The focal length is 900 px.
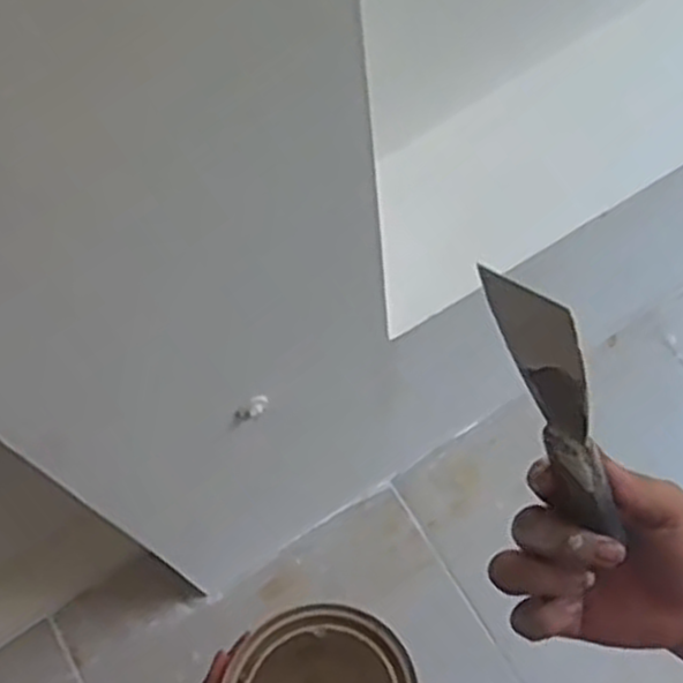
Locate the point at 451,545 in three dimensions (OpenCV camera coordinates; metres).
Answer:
(0.209, 0.377, 1.652)

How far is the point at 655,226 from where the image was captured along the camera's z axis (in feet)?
5.76

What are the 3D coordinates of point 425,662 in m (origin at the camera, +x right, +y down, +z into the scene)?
(0.151, 0.560, 1.563)

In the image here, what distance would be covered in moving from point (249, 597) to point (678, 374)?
2.961 ft

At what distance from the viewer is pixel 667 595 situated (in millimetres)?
457

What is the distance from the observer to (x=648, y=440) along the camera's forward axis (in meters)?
1.66

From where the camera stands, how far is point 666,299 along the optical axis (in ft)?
5.66

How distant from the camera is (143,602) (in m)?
1.57

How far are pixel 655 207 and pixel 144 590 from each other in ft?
3.93

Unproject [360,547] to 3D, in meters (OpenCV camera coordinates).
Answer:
(0.040, 0.364, 1.599)

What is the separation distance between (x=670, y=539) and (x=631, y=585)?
0.04 metres

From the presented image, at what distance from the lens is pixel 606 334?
1.70 m

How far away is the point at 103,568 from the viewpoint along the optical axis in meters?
1.60

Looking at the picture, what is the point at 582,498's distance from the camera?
420 millimetres

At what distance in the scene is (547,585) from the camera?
1.476 ft
